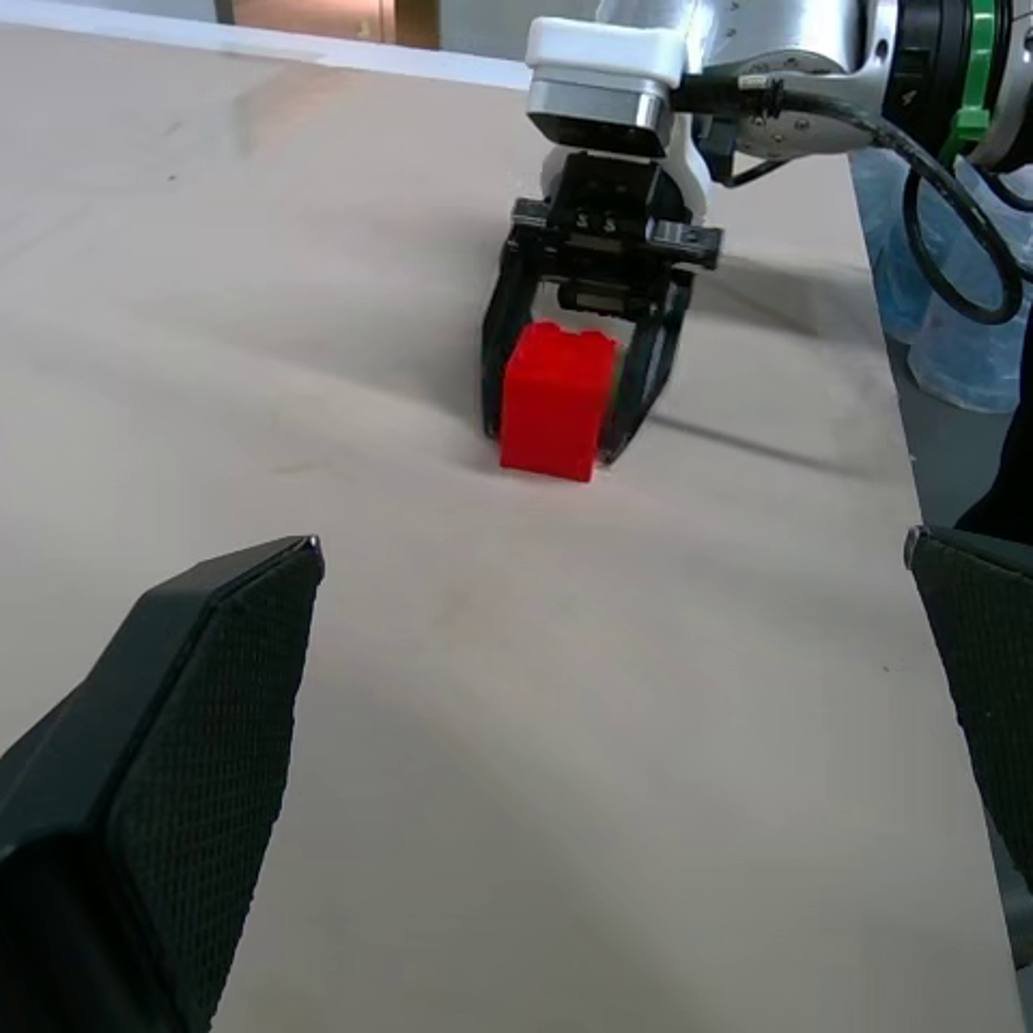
In the real world, the longest dimension of the red cube is about five centimetres.
Side to side, the width of the red cube is about three centimetres.
